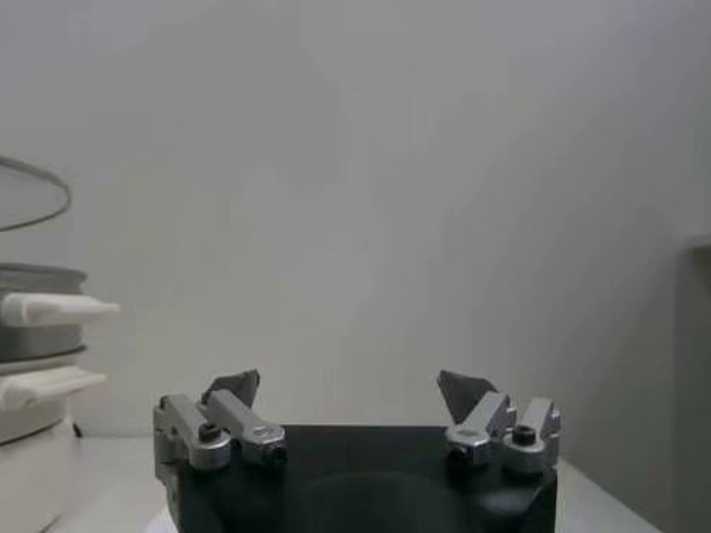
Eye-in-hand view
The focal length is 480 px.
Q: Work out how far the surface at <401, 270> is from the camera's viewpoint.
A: Estimated at 0.704 meters.
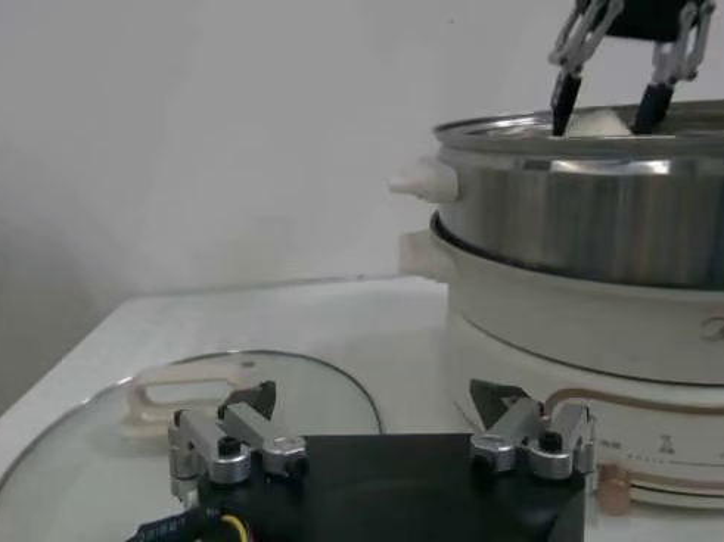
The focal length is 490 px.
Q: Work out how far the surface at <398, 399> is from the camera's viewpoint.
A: Estimated at 0.417 meters.
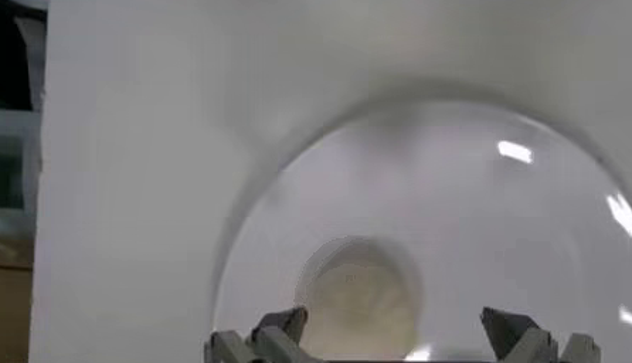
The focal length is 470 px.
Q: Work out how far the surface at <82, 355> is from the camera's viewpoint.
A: Estimated at 0.325 meters.
